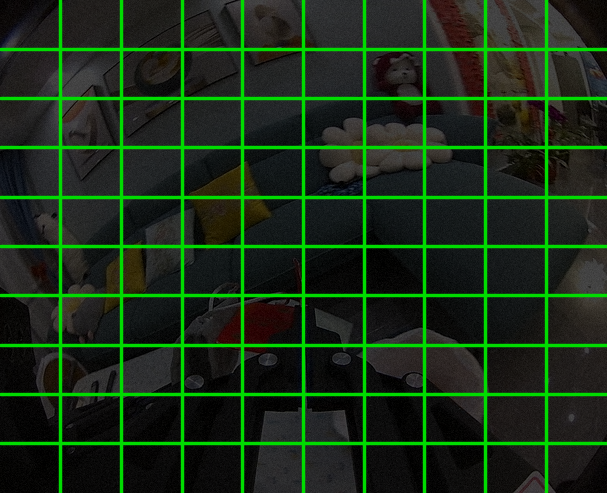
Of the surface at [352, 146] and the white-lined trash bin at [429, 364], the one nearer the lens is the white-lined trash bin at [429, 364].
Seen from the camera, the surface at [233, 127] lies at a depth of 1.41 meters.
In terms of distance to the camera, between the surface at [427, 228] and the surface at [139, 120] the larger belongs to the surface at [139, 120].
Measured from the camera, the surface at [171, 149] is 1.36 meters away.
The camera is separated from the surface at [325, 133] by 1.37 meters.
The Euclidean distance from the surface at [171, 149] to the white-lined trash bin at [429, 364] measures 1.83 meters.
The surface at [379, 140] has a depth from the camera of 1.27 meters.
